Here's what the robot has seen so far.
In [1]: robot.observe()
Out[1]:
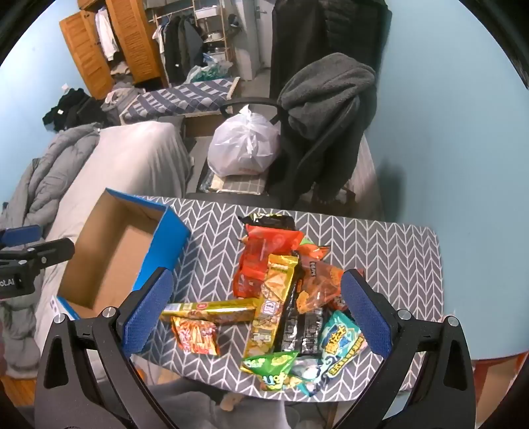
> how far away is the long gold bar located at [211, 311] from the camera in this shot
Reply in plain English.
The distance from the camera to the long gold bar located at [211, 311] comes out to 309 mm.
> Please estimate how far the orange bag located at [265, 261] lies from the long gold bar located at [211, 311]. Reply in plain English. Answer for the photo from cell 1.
The direct distance between the orange bag located at [265, 261] and the long gold bar located at [211, 311] works out to 126 mm.
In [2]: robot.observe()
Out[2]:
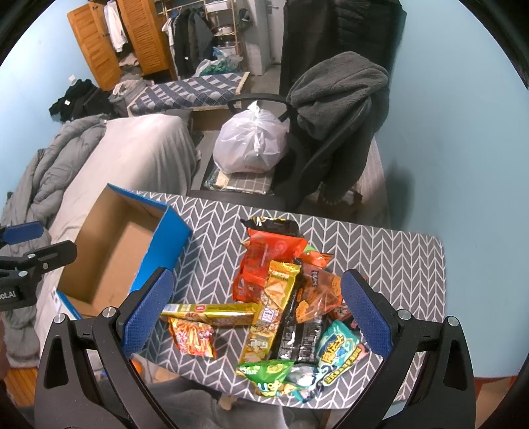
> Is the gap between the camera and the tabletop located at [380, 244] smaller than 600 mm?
yes
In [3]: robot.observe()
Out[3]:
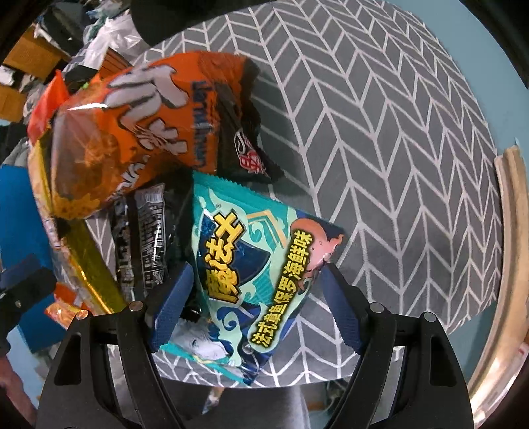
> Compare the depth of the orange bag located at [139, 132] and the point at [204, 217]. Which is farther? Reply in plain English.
Between the orange bag located at [139, 132] and the point at [204, 217], the object deeper in the scene is the point at [204, 217].
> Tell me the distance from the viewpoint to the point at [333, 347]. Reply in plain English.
The range from the camera to the point at [333, 347] is 126 mm.
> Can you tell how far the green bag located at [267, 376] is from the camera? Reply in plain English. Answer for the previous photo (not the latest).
The z-distance from the camera to the green bag located at [267, 376] is 212 mm.
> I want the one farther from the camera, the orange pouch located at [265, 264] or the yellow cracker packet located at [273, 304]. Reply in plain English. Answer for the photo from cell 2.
Between the yellow cracker packet located at [273, 304] and the orange pouch located at [265, 264], the one that lies farther from the camera is the orange pouch.
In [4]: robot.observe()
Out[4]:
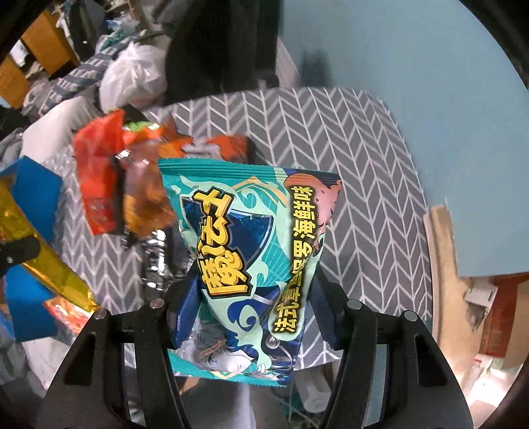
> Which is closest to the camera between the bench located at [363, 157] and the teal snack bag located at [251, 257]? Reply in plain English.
Between the bench located at [363, 157] and the teal snack bag located at [251, 257], the one more in the foreground is the teal snack bag.
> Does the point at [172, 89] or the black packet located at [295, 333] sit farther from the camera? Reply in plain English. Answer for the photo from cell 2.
Comparing how far the point at [172, 89] and the black packet located at [295, 333] are from the camera, the farther is the point at [172, 89].
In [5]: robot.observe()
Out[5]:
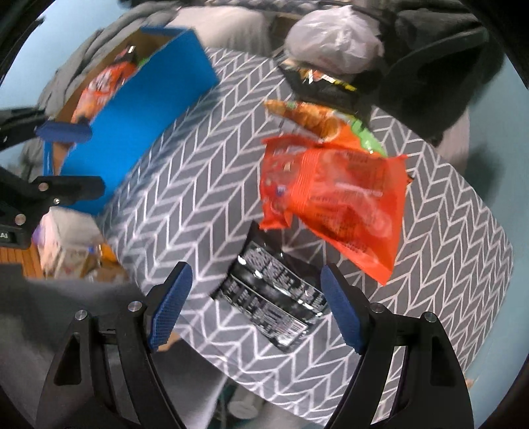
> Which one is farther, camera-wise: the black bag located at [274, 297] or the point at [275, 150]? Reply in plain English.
Comparing how far the black bag located at [274, 297] and the point at [275, 150] are from the camera, the farther is the point at [275, 150].
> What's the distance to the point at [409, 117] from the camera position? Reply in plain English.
The range from the camera to the point at [409, 117] is 302 mm.
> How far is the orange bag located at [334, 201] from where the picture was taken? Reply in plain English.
Measured from the camera, the orange bag located at [334, 201] is 137 mm away.
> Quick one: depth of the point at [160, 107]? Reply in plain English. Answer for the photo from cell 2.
The scene depth at the point at [160, 107] is 1423 mm.
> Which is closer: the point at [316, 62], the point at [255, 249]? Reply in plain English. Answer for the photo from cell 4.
Comparing the point at [316, 62] with the point at [255, 249], the nearer to the camera is the point at [255, 249].
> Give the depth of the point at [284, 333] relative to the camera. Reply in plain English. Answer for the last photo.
The point at [284, 333] lies at roughly 159 mm from the camera.
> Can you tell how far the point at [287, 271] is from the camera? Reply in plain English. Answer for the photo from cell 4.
The z-distance from the camera to the point at [287, 271] is 89 mm.
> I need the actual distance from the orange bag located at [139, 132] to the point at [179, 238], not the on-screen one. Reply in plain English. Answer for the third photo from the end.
The 3D distance between the orange bag located at [139, 132] and the point at [179, 238] comes to 67 mm.
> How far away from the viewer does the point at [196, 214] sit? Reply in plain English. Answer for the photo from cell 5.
The point at [196, 214] is at a depth of 226 mm.
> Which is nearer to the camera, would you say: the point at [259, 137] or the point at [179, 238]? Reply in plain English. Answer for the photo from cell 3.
Comparing the point at [259, 137] with the point at [179, 238], the nearer to the camera is the point at [179, 238].
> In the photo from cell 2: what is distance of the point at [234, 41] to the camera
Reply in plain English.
From where the picture was taken, the point at [234, 41] is about 1627 mm away.
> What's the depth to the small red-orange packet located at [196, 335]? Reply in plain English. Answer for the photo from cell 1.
The small red-orange packet located at [196, 335] sits 281 mm from the camera.
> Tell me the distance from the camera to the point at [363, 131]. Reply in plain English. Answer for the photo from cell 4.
The distance from the camera to the point at [363, 131] is 284 mm.
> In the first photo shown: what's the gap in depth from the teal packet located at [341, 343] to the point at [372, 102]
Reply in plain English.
Relative to the camera, the point at [372, 102] is deeper than the teal packet located at [341, 343] by 196 mm.
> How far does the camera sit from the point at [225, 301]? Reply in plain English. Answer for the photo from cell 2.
Measured from the camera, the point at [225, 301] is 357 mm away.
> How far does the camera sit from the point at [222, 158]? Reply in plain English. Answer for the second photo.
By my estimate, the point at [222, 158] is 730 mm from the camera.
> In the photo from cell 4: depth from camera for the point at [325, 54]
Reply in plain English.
The depth of the point at [325, 54] is 442 mm.
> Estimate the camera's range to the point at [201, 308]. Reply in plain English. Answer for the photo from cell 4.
Relative to the camera, the point at [201, 308] sits at a depth of 94 mm.
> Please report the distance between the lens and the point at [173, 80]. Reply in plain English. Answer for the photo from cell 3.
In camera coordinates, the point at [173, 80] has a depth of 81 mm.
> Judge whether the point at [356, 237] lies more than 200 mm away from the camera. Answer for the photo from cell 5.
no
